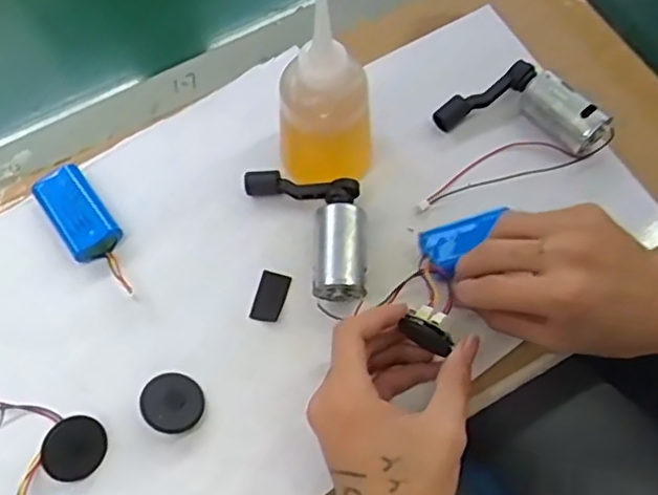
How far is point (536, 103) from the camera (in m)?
0.473
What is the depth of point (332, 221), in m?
0.435
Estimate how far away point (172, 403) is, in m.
0.417
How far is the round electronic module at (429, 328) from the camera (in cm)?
41.2
